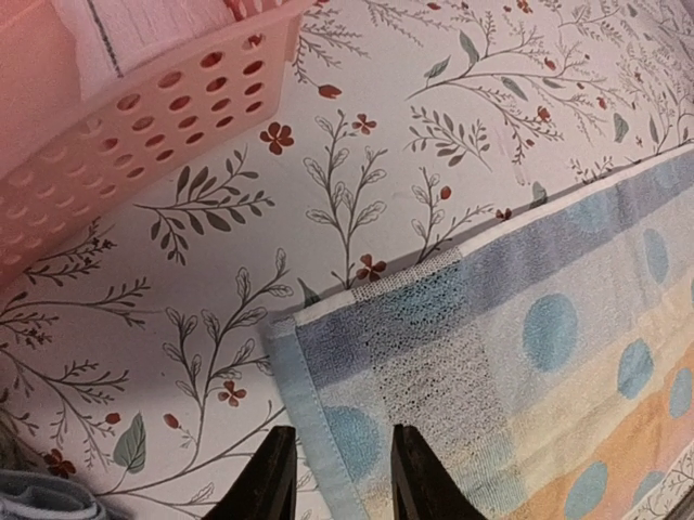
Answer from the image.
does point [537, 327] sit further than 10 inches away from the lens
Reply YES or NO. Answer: NO
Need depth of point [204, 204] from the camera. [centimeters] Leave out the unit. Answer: 16.5
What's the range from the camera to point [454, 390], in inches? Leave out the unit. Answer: 6.8
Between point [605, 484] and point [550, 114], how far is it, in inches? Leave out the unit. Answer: 10.4
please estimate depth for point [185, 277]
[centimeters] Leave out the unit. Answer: 15.8
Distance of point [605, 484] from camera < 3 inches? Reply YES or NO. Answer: NO
